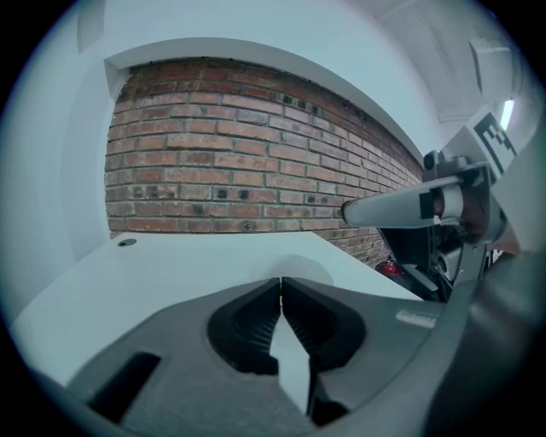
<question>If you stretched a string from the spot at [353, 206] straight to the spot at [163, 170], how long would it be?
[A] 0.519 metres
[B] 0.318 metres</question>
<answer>A</answer>
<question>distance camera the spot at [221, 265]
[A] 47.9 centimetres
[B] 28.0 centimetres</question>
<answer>B</answer>
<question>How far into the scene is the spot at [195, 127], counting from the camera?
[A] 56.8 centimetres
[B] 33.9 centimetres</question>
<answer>B</answer>
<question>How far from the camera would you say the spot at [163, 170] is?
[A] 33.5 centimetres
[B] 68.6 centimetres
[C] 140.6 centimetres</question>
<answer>A</answer>
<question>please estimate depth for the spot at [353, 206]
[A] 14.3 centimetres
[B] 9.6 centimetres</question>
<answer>B</answer>
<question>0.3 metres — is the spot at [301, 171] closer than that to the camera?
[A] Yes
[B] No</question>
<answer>B</answer>
